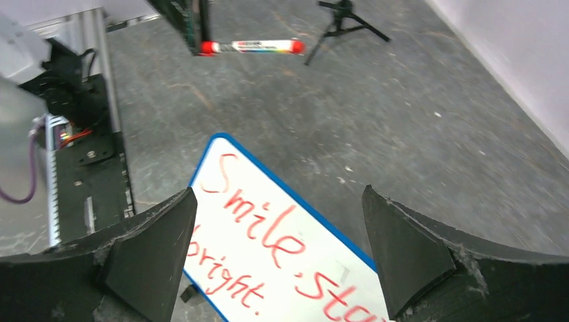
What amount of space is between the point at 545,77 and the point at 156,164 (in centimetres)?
69.4

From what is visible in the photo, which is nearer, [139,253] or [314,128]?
[139,253]

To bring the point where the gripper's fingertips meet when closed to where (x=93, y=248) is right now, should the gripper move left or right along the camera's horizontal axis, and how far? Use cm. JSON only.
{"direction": "left", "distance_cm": 4.5}

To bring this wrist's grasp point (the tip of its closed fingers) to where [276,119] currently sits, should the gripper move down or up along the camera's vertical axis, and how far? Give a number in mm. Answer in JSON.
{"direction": "up", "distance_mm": 94}

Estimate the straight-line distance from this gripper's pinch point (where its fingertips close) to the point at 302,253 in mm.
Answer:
175

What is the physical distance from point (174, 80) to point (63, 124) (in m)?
0.220

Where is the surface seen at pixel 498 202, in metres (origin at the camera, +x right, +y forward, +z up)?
(0.343, 0.457, -0.064)

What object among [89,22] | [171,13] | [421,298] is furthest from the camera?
[89,22]

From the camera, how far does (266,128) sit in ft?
1.721

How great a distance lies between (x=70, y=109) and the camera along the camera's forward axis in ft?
1.504

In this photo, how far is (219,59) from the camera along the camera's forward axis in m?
0.597

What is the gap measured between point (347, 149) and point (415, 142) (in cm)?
11.9

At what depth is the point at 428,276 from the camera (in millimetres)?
82

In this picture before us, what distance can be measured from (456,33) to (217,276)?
0.663 metres

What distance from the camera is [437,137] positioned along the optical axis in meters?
0.509

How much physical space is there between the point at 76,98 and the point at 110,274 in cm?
49.2

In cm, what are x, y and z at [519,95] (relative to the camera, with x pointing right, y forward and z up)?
(44.4, 54.1, 12.5)

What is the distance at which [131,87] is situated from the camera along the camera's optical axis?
0.573 metres

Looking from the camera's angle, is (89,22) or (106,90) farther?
(89,22)

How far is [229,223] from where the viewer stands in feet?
1.145

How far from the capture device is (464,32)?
23.91 inches

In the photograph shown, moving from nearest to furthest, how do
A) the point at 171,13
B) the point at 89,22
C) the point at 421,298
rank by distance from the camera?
the point at 421,298 < the point at 171,13 < the point at 89,22

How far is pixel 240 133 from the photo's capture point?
52.2cm

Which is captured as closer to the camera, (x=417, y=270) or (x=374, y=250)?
(x=417, y=270)

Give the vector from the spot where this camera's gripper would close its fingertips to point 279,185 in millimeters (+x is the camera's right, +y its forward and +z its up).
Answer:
(-2, 158, -8)

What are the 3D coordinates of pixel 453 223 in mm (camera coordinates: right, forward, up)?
(264, 445, -95)

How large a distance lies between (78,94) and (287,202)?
1.267 feet
